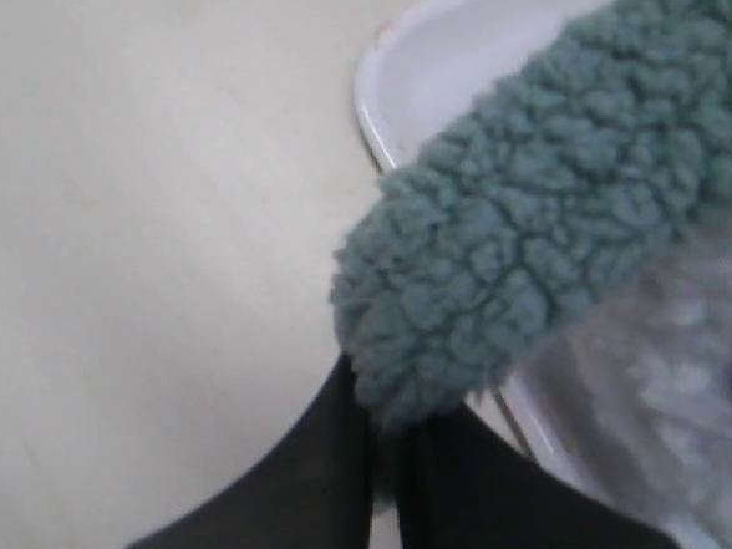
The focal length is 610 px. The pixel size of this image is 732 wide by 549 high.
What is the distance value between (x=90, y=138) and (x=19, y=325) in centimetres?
6.0

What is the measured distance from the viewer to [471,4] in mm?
196

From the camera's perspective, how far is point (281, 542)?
0.057 metres

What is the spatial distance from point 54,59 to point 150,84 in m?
0.033

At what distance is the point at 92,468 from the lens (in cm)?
17.5

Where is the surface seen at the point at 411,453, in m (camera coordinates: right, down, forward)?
(0.006, 0.024, 0.085)

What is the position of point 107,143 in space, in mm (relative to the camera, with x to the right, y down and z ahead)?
(-81, -41, 191)

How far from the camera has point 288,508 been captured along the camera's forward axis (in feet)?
0.214

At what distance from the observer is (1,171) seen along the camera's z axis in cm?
18.9

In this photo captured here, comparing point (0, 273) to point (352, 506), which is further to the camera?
point (0, 273)

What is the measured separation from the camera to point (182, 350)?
0.180 m

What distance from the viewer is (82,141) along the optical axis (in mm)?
191

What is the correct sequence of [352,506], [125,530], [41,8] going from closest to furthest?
[352,506] < [125,530] < [41,8]

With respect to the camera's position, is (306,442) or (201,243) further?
(201,243)

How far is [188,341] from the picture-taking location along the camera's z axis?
180mm

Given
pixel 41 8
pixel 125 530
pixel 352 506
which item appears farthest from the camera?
pixel 41 8

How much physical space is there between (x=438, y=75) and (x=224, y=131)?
70 mm

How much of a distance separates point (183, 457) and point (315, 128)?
10.5 centimetres

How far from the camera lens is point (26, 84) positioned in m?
0.194

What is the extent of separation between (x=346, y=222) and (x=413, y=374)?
0.105 meters

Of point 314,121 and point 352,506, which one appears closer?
point 352,506

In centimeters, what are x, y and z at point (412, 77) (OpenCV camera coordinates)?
(1.5, -6.2, 19.0)

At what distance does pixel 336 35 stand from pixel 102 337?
118 mm
